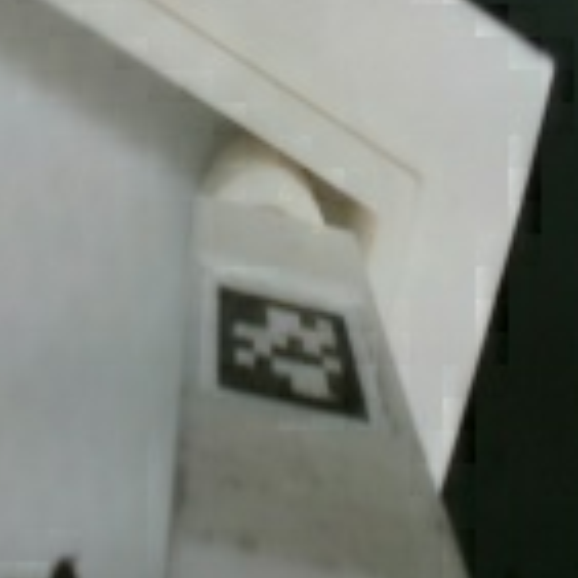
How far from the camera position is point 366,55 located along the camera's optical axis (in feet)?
0.431

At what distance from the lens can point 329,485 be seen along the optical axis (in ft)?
0.251

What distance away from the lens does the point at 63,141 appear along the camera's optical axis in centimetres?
15.4

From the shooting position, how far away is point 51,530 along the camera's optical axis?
0.170 m

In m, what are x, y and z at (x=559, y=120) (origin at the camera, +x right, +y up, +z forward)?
(0.067, 0.023, 0.165)

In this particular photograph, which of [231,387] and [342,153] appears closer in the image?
[231,387]

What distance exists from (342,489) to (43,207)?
10.6cm

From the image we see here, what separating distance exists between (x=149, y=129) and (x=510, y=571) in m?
0.119

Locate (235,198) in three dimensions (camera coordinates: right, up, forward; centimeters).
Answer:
(-1.1, 1.1, 13.7)

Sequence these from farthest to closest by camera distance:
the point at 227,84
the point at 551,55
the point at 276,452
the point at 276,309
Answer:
1. the point at 551,55
2. the point at 227,84
3. the point at 276,309
4. the point at 276,452

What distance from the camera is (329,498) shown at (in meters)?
0.075

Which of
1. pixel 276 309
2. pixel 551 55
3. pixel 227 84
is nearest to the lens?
pixel 276 309

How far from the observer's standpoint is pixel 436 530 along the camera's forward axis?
0.249 ft

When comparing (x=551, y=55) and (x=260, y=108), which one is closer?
(x=260, y=108)

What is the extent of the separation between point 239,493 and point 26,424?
11.2 centimetres

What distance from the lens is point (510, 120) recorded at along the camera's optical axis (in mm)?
136

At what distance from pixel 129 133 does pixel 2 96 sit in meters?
0.030

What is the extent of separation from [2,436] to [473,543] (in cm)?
12.8

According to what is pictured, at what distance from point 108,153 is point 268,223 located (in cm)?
6.1

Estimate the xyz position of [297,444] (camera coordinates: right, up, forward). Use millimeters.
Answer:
(1, -11, 80)

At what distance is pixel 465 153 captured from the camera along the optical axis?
13.6cm

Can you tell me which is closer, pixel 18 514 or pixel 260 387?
pixel 260 387

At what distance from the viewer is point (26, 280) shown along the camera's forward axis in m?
0.158
